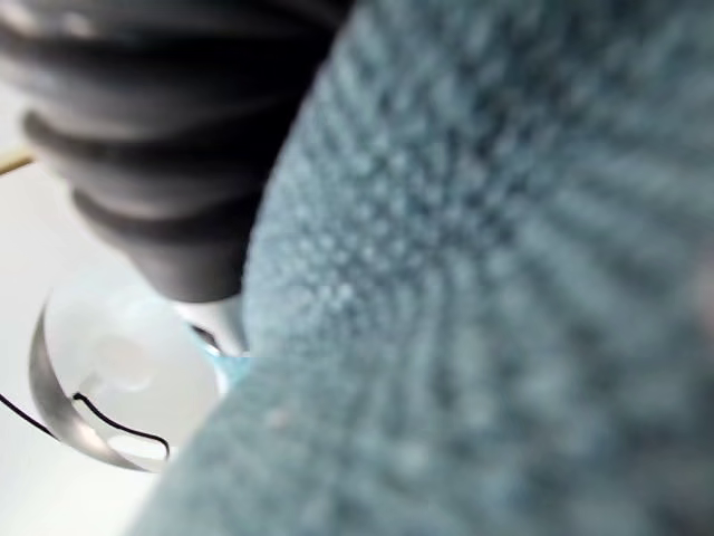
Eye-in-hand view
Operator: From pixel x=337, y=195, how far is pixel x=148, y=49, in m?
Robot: 0.06 metres
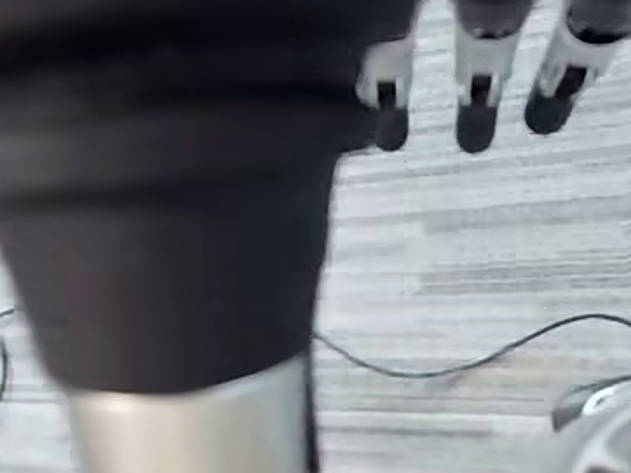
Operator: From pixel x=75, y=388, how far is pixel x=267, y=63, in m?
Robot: 0.04 metres
